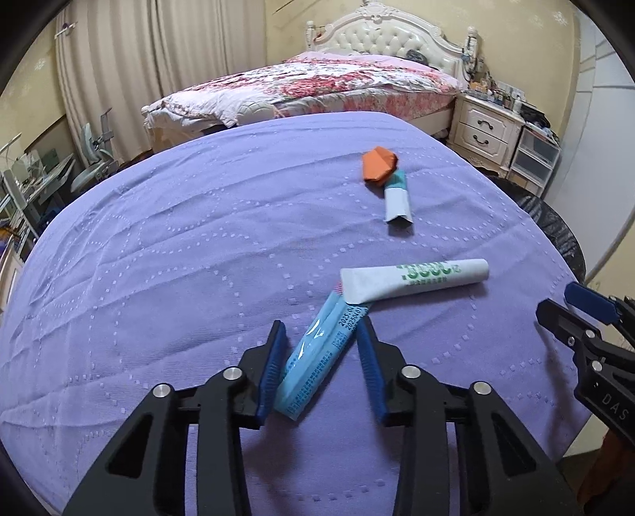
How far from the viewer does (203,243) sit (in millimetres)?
169

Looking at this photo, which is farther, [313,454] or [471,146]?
[471,146]

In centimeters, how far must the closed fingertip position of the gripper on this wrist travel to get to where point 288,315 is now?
1.9

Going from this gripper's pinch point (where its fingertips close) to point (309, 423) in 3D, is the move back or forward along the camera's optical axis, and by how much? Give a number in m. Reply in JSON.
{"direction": "back", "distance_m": 0.036}

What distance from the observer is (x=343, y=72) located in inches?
30.52

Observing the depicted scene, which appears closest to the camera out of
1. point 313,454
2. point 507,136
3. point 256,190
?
point 313,454

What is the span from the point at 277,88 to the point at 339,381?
2.349 ft

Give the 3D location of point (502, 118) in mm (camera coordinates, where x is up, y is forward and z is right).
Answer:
(1007, 1068, 1234)

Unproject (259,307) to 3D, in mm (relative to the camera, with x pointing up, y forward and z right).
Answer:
(-23, 134, -35)

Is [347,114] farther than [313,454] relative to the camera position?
Yes

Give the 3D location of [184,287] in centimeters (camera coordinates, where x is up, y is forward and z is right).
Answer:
(-1.4, 14.3, -9.0)

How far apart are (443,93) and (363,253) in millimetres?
1527

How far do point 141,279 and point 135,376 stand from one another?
0.251 ft

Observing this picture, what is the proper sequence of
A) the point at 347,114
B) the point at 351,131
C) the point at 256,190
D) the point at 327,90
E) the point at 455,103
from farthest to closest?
1. the point at 455,103
2. the point at 327,90
3. the point at 347,114
4. the point at 351,131
5. the point at 256,190

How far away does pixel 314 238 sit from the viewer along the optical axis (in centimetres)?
16.7

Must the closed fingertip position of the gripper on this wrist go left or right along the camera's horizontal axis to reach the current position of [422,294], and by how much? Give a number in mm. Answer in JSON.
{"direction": "right", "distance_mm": 61}

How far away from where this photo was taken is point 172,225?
0.19 meters

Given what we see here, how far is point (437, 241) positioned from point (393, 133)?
214 mm

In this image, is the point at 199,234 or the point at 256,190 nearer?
the point at 199,234

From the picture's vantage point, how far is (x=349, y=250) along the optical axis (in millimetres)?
159

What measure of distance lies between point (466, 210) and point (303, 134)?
0.23 meters

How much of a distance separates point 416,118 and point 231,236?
1285 millimetres

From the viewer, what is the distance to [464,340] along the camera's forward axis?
0.12 m

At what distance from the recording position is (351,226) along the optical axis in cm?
17.3

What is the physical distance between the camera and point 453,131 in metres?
1.41

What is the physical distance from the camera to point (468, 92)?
1191mm

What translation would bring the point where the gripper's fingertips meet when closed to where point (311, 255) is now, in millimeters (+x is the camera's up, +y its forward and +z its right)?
(42, 26, -6)
